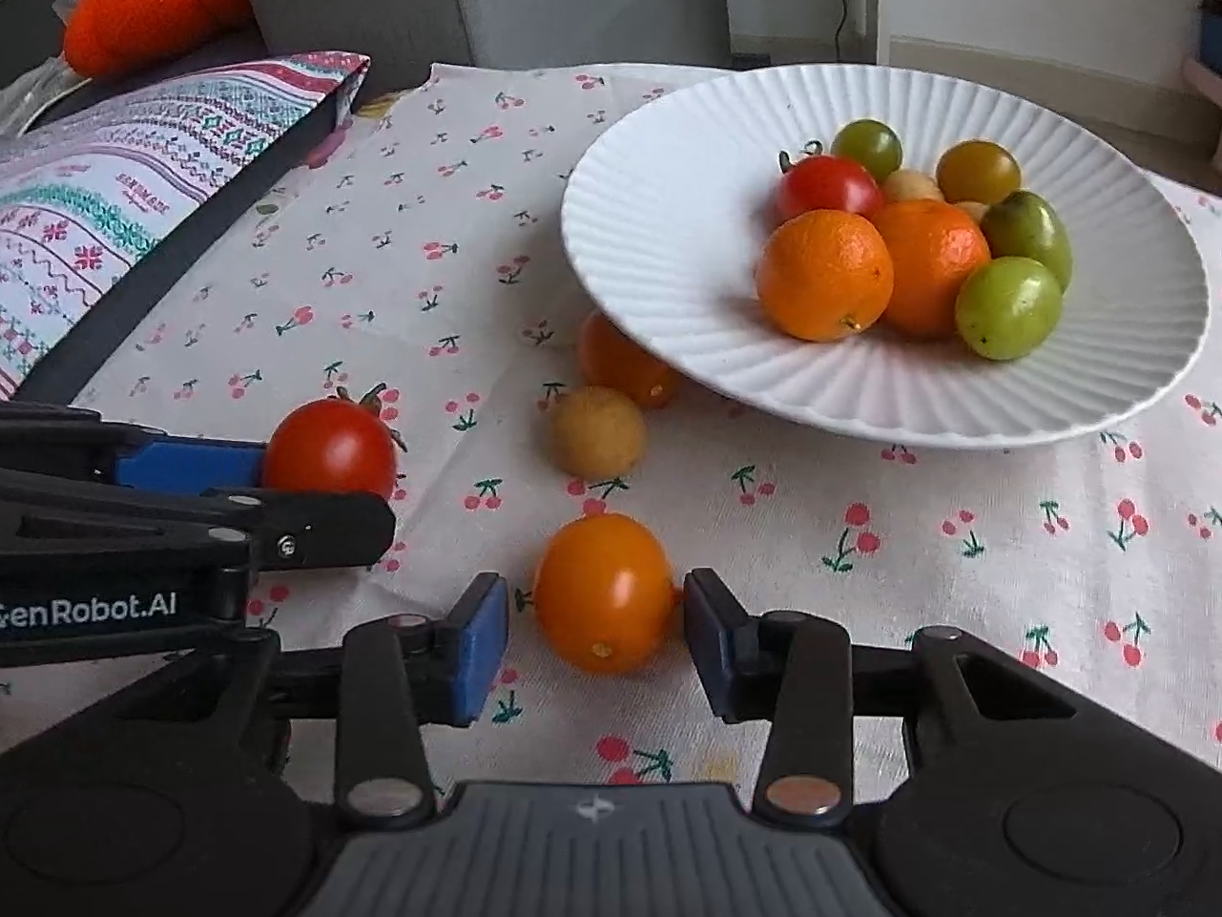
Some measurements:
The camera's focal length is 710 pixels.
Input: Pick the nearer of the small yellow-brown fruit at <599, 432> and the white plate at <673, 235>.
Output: The small yellow-brown fruit, it seems.
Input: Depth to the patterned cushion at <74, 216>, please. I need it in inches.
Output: Somewhere near 11.0 inches.
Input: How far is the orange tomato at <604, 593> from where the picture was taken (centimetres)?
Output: I'd estimate 13.2 centimetres.
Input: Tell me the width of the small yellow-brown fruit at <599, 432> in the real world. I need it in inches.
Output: Around 1.0 inches, I'd say.
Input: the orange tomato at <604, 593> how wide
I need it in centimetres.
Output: About 2.8 centimetres.
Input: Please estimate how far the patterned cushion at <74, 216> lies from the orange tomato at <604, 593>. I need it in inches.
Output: Around 13.2 inches, point to point.
